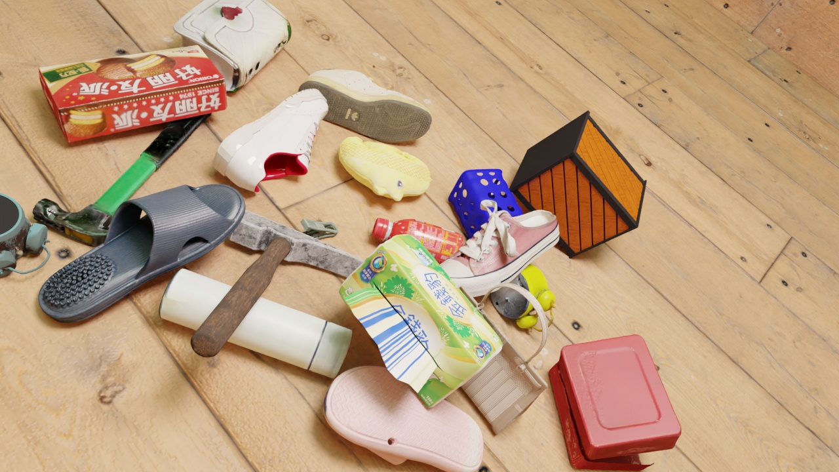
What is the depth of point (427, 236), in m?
0.91
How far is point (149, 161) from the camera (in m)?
0.86
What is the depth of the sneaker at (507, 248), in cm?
89.1
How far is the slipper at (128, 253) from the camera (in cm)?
72.9
